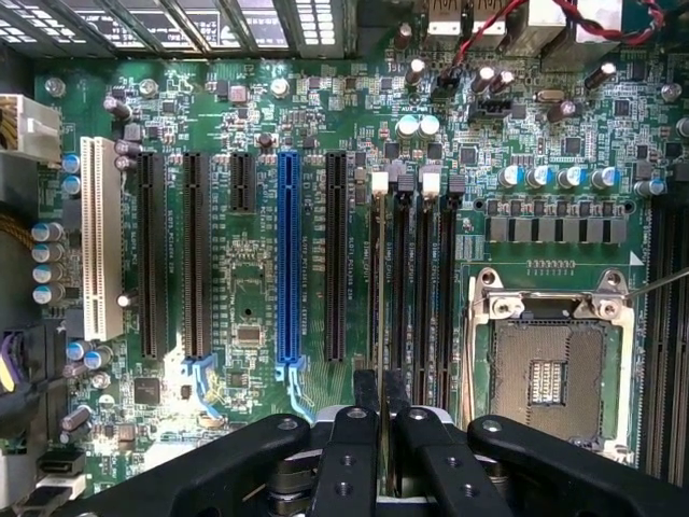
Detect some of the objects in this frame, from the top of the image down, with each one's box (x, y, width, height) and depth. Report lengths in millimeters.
- green motherboard: [36, 40, 652, 453], 178 mm
- white plastic connector: [0, 94, 62, 70], 166 mm
- white plastic connector: [81, 137, 43, 203], 173 mm
- white plastic connector: [371, 171, 18, 26], 171 mm
- white plastic connector: [422, 172, 18, 26], 170 mm
- white plastic connector: [143, 442, 52, 29], 194 mm
- white plastic connector: [37, 474, 49, 26], 190 mm

